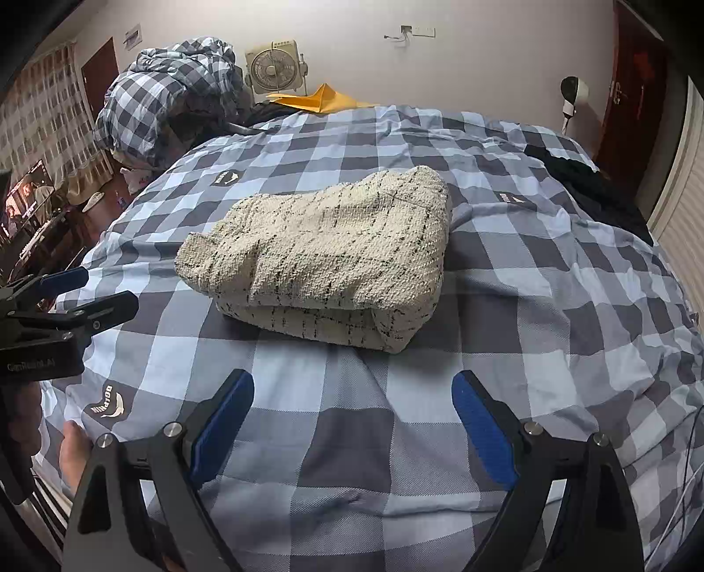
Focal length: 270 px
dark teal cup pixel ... Not in the image.
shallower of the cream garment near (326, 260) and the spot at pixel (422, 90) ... The cream garment near (326, 260).
